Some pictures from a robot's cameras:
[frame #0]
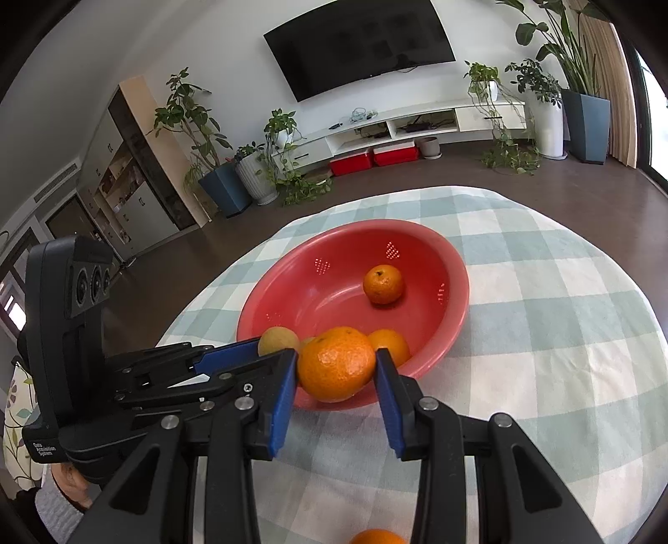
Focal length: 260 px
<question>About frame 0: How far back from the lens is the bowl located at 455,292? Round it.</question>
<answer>Approximately 16 centimetres.</answer>
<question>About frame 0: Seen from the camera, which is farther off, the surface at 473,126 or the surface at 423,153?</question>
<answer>Farther: the surface at 423,153</answer>
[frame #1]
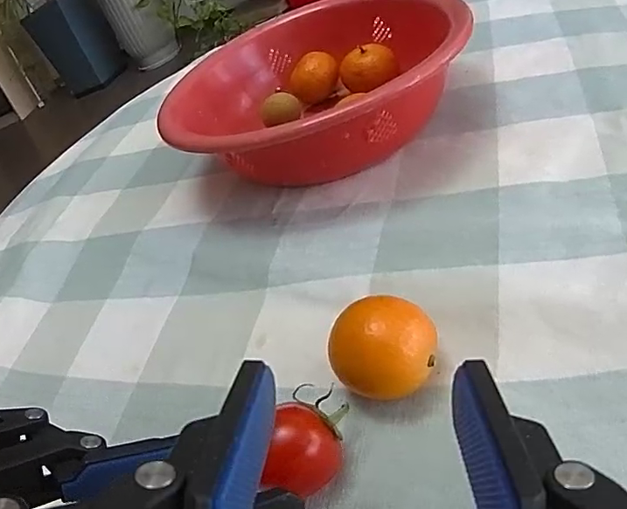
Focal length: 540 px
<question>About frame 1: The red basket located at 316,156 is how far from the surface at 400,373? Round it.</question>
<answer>Best guess: 13 centimetres.</answer>
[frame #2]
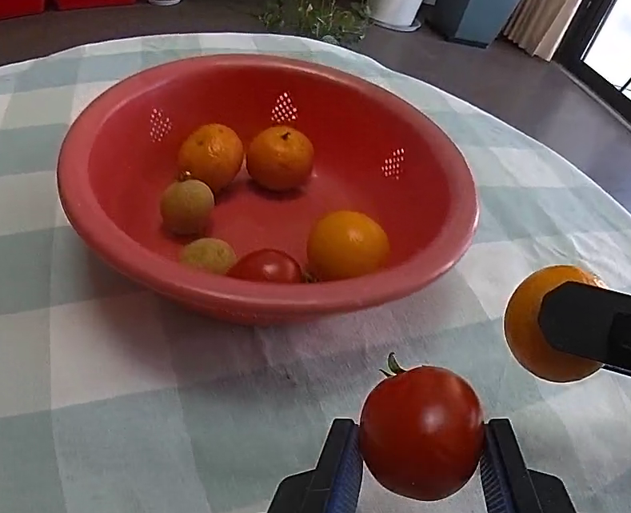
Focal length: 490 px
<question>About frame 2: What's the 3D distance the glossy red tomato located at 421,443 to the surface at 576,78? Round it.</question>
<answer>About 279 centimetres.</answer>
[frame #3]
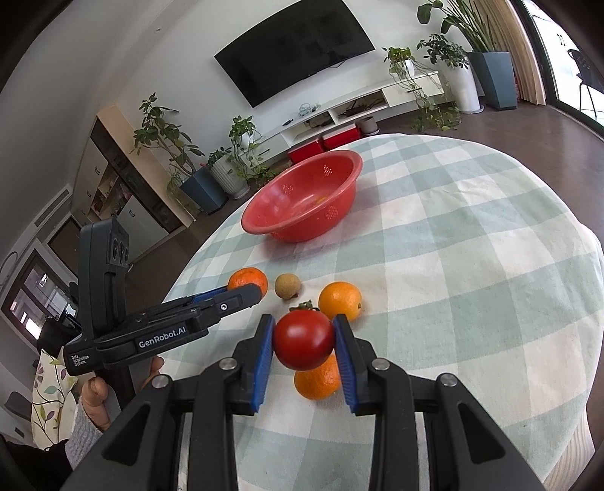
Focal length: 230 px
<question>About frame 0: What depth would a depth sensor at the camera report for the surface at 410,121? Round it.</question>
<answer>Around 163 centimetres.</answer>
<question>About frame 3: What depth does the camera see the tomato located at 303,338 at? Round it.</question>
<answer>Roughly 10 centimetres from the viewpoint.</answer>
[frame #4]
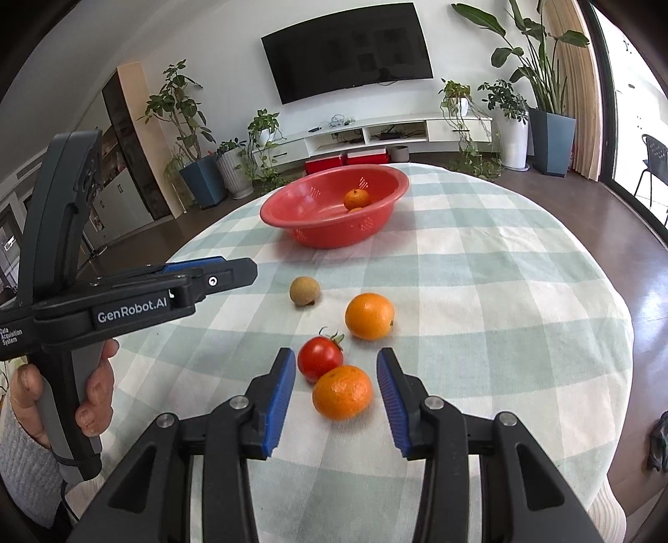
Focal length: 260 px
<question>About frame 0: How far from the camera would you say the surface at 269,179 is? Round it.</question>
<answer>It's about 209 centimetres away.</answer>
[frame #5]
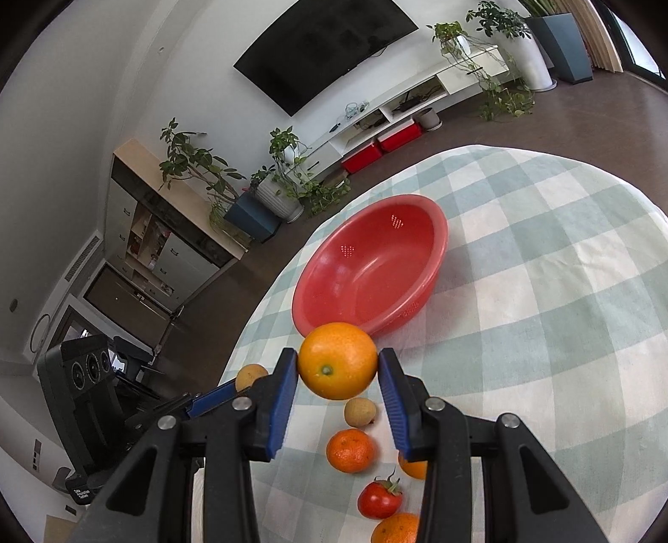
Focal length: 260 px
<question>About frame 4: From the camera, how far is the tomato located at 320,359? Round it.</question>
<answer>17 centimetres from the camera.</answer>
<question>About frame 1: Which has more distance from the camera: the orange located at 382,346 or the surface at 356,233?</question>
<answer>The surface at 356,233 is farther.</answer>
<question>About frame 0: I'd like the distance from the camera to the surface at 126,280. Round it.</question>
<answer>Maybe 311 centimetres.</answer>
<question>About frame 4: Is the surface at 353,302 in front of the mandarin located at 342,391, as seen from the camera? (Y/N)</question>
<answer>N</answer>
